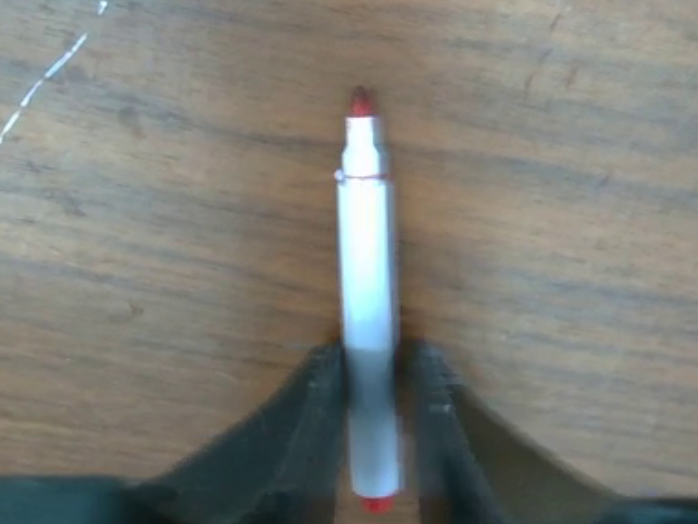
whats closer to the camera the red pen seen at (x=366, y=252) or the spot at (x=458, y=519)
the spot at (x=458, y=519)
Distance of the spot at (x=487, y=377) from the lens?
roughly 6.0 inches
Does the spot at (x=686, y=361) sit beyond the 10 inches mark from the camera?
no
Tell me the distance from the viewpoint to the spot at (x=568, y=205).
roughly 5.6 inches
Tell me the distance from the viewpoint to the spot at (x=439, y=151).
roughly 5.5 inches
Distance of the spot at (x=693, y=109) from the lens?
roughly 5.3 inches
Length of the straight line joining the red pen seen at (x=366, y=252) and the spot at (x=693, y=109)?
roughly 2.7 inches
